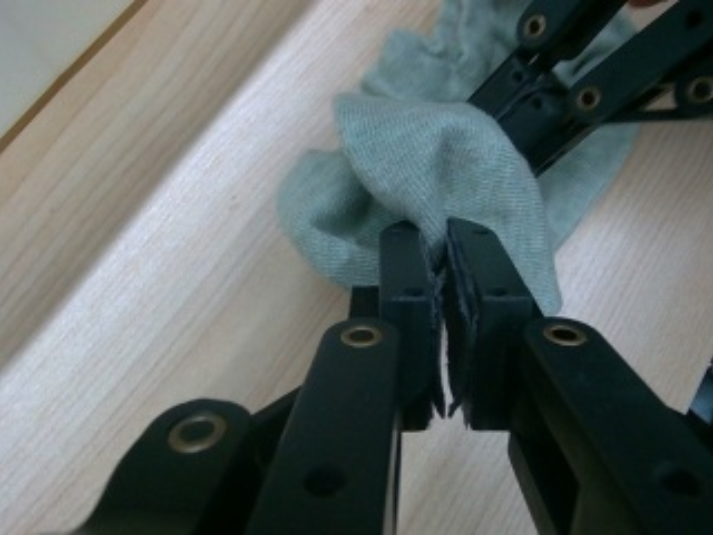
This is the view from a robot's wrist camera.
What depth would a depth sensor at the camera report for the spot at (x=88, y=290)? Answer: 14.3 cm
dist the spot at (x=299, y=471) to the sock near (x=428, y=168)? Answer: 5.8 cm
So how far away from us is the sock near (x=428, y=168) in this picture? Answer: 8.8 cm
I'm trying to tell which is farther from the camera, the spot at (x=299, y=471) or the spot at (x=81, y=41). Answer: the spot at (x=81, y=41)
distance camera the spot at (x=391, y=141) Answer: 8.6 cm
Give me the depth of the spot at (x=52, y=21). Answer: 13.7 cm
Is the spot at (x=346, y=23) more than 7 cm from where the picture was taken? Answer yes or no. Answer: yes
